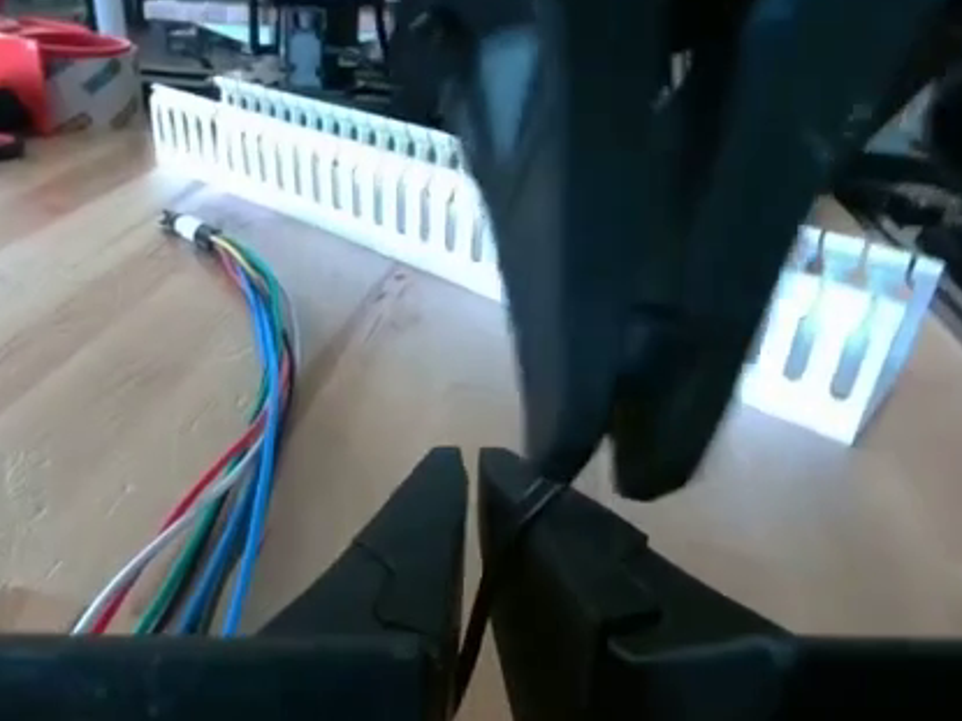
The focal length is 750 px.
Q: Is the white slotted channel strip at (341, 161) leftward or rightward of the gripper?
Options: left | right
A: left
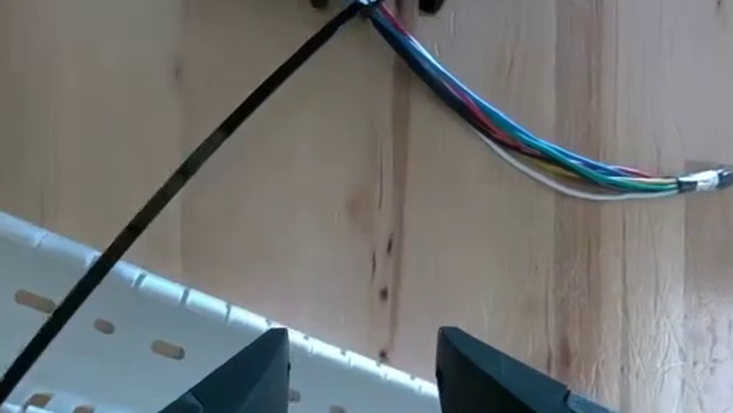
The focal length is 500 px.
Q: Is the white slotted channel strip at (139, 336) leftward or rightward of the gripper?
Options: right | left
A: left
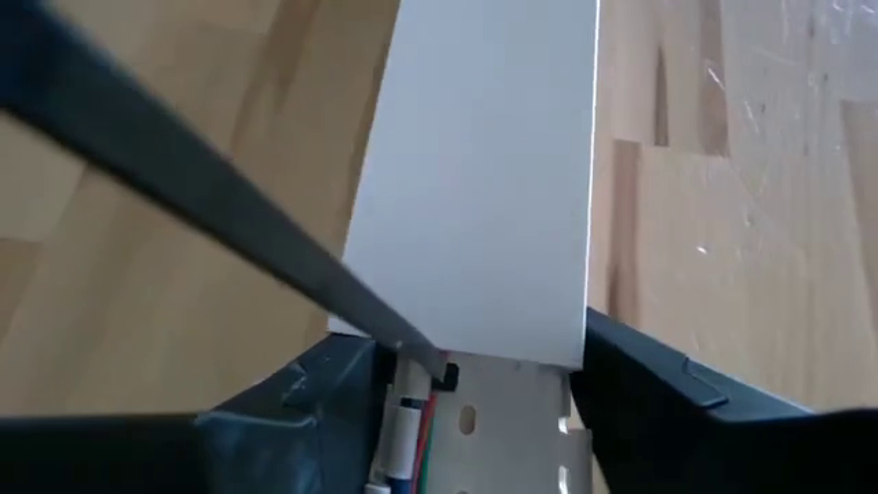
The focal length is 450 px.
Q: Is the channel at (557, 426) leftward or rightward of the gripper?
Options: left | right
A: right
